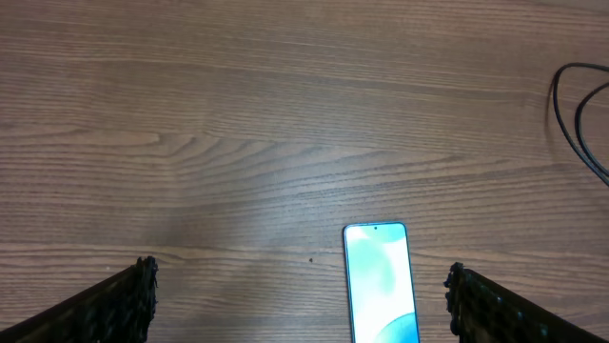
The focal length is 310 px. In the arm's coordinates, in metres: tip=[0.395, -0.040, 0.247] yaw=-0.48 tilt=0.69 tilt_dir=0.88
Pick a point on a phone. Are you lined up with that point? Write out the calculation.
Phone: pixel (377, 256)
Going straight down, the gripper lands at: (264, 252)
Error right in the picture ≈ 0.126 m
Error up in the picture ≈ -0.003 m
Picture right, in the arm's axes = (cos(yaw), sin(yaw)) = (cos(-0.48), sin(-0.48)) = (0.887, -0.462)
Picture up, in the arm's axes = (-sin(yaw), cos(yaw)) = (0.462, 0.887)
Move = error right × picture right + error up × picture up = 0.126 × (0.887, -0.462) + (-0.003) × (0.462, 0.887) = (0.110, -0.061) m
Goal = tip + move = (0.395, -0.040) + (0.110, -0.061) = (0.505, -0.101) m
Length of the move = √(0.110² + (-0.061)²) = 0.126 m
Lined up (within 0.02 m)? 0.126 ≥ 0.02, so no
